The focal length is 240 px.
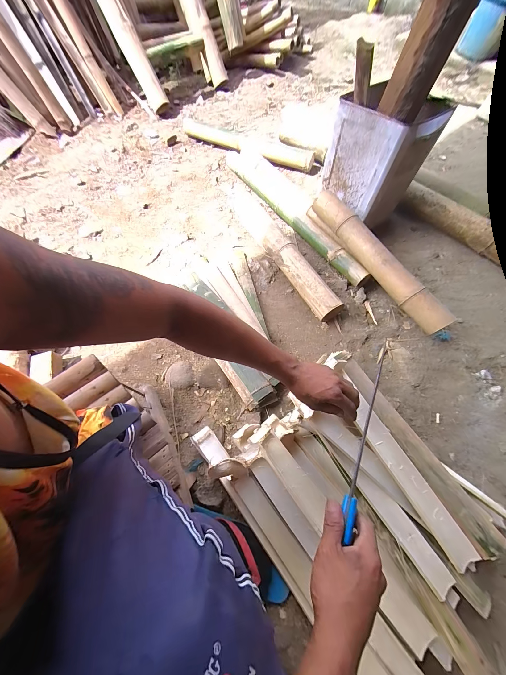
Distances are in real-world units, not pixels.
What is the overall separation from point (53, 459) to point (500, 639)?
86.9 centimetres

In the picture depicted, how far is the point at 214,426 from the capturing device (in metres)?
0.636

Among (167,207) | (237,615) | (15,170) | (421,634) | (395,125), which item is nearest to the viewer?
(237,615)

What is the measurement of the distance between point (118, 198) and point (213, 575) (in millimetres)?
1357

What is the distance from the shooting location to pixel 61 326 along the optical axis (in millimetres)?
176

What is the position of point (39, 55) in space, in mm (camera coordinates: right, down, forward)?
(-1010, -1334, 1117)

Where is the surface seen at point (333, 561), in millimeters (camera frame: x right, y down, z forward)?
(88, 245, 257)

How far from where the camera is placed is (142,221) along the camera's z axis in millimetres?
1033

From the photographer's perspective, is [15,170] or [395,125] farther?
[15,170]

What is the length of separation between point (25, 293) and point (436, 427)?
0.842 metres

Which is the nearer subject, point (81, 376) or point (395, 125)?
point (81, 376)

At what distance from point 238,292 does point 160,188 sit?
0.753m

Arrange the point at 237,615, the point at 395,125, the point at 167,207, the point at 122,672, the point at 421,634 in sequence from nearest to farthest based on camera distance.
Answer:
1. the point at 122,672
2. the point at 237,615
3. the point at 421,634
4. the point at 395,125
5. the point at 167,207

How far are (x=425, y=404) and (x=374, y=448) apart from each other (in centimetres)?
26.9

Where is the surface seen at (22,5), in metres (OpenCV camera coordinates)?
(-1.034, -1.490, 1.061)

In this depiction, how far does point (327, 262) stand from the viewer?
89.5 centimetres

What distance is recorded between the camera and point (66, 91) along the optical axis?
127.0 centimetres

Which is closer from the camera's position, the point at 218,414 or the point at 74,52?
the point at 218,414

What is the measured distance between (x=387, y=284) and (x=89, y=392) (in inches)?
33.10

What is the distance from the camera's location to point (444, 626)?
41.8 centimetres

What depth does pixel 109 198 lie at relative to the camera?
1105 mm

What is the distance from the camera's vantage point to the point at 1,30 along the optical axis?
103.5 centimetres

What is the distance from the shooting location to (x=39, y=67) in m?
1.155
